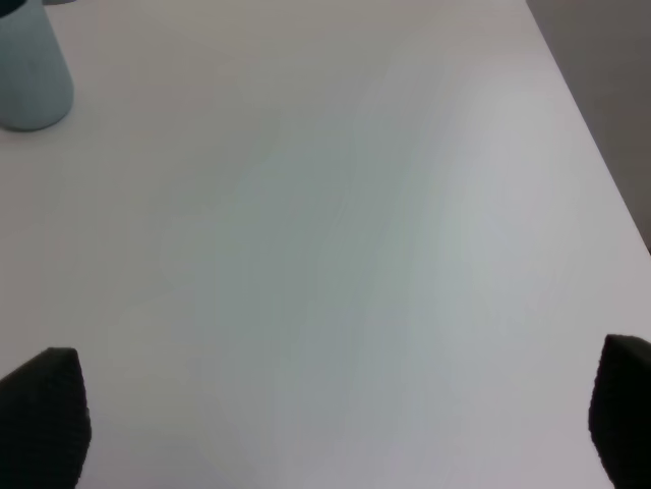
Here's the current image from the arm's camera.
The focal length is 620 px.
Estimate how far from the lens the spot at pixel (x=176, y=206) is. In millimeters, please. 454 mm
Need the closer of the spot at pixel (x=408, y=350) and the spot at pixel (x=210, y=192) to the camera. the spot at pixel (x=408, y=350)
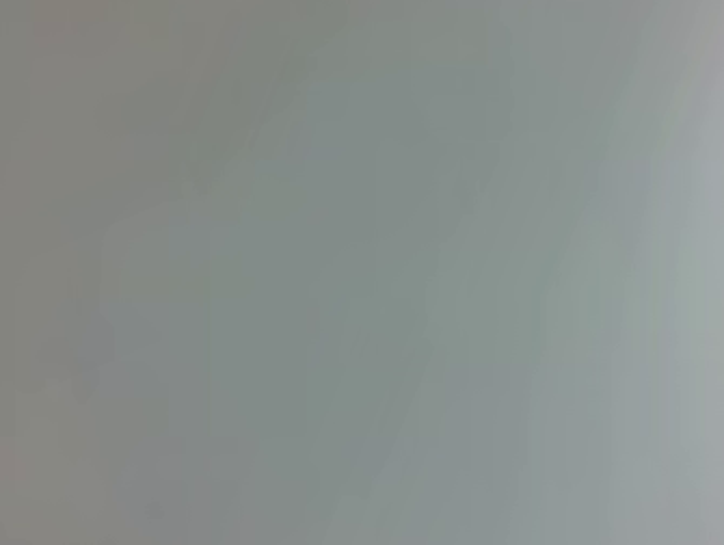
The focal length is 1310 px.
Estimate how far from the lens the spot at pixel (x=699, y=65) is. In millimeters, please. 504 mm
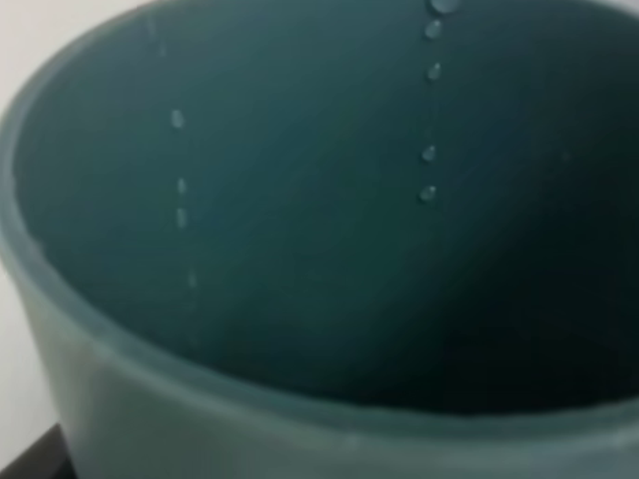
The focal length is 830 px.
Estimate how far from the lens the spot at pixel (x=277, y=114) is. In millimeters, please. 118 mm
